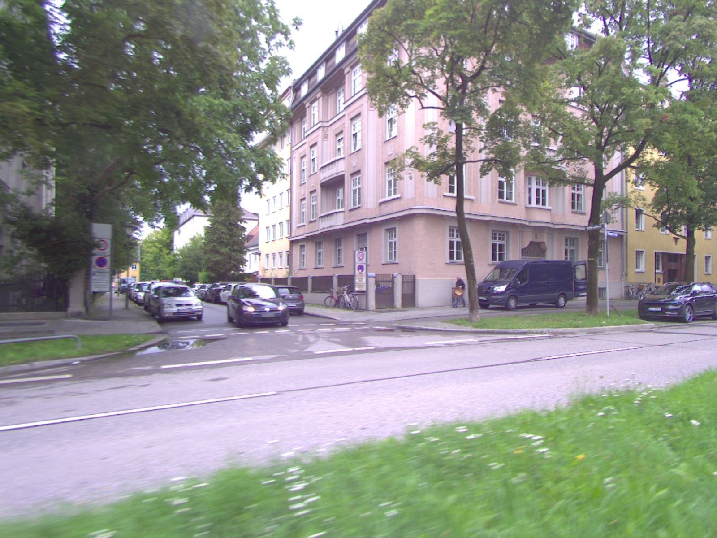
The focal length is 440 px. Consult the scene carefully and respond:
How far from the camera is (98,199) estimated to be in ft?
59.4

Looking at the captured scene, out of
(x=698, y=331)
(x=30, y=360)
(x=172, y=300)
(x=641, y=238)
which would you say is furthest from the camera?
(x=641, y=238)

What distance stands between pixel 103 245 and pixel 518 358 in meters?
15.1

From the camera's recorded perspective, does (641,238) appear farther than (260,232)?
No

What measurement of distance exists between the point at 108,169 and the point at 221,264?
31.1 meters

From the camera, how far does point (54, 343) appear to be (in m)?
9.79

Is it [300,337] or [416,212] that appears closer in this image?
[300,337]

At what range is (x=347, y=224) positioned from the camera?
2944cm

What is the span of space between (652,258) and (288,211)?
3114 cm

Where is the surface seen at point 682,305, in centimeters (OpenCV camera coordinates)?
(1337, 142, 1783)

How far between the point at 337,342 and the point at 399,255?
48.1ft

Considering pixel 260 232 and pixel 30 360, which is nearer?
pixel 30 360

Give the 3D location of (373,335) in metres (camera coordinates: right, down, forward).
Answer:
(0.40, 1.74, 12.01)

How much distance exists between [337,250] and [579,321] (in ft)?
66.0

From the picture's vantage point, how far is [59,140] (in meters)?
9.59

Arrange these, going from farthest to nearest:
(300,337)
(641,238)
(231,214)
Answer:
1. (231,214)
2. (641,238)
3. (300,337)

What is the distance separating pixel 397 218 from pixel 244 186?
9.99m

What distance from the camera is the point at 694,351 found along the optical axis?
9.02m

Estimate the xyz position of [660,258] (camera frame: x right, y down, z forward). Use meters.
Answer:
(24.97, -0.82, 35.86)

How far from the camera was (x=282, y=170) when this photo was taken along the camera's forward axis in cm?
1716

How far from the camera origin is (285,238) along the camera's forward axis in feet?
135

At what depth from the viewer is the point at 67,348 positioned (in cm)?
905

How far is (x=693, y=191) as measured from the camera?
20.6 m
